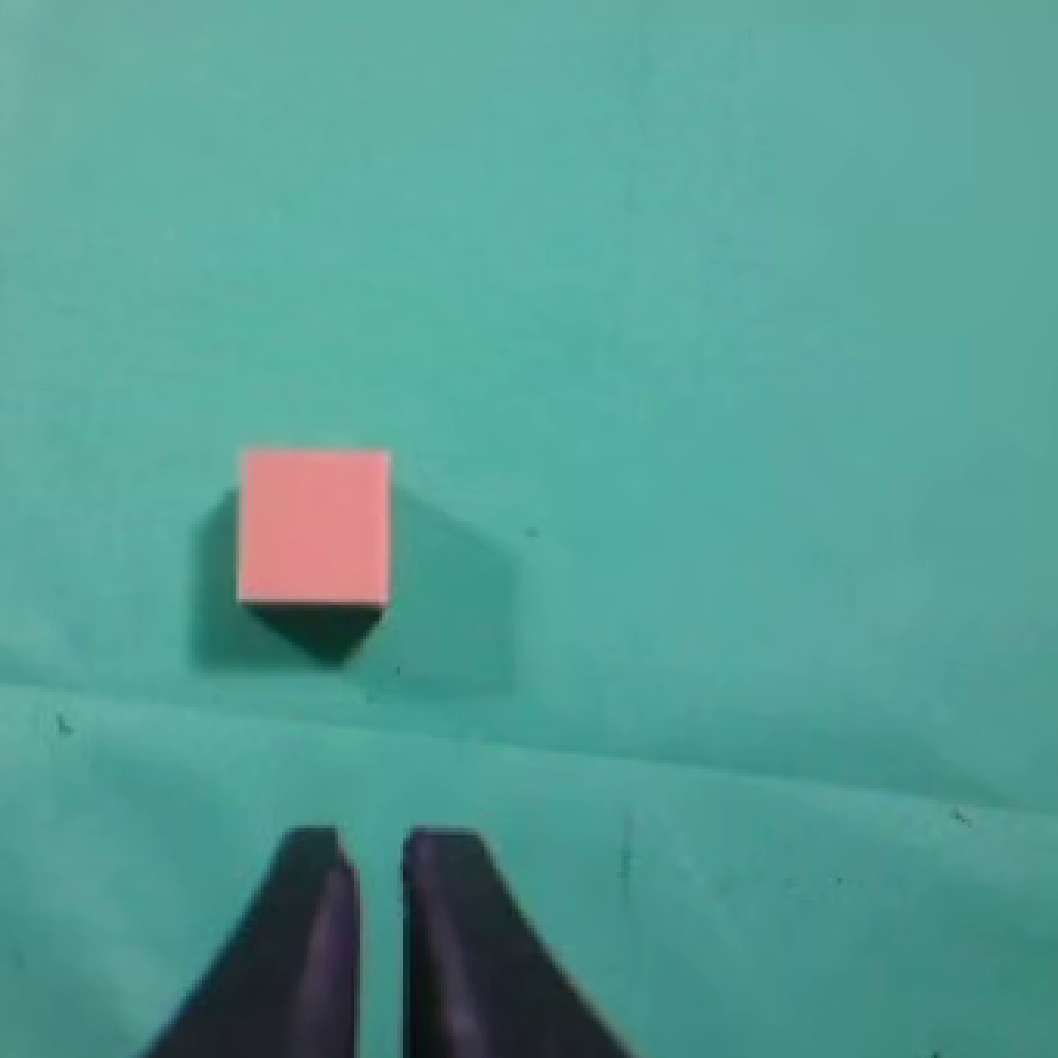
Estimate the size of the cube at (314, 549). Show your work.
True span ≈ 3.1 cm
Edges: (313, 607), (318, 452)
Span in the image = √((318 − 313)² + (607 − 452)²) = 155 px
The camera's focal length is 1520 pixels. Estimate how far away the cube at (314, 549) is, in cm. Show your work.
Distance from the camera = focal length × true span ÷ span in the image = 1520 × 3.1 ÷ 155 = 30.4 cm
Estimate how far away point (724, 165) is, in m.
0.350
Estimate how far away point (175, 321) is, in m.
0.341
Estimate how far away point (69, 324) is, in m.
0.340
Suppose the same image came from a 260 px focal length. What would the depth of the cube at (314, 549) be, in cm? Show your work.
Distance from the camera = focal length × true span ÷ span in the image = 260 × 3.1 ÷ 155 = 5.2 cm
